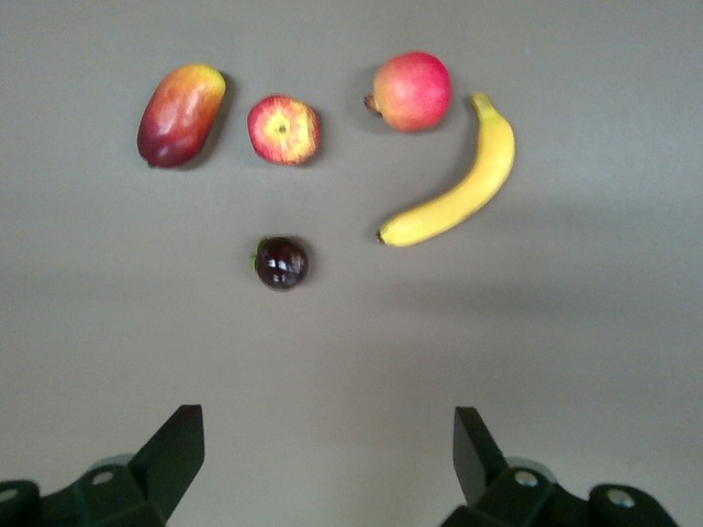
Reading the photo row by row from the top, which of the pinkish-red fruit @ [412, 90] or the plum would you reach first?
The pinkish-red fruit.
Should a rope on the mango be pulled rightwards to centre it in the frame?
Yes.
If the camera were pointing due north, would the plum be west or east of the pinkish-red fruit @ [412, 90]?
West.
If you removed whichever of the pinkish-red fruit @ [412, 90] or the mango is further left in the image, which would remain?
The pinkish-red fruit.
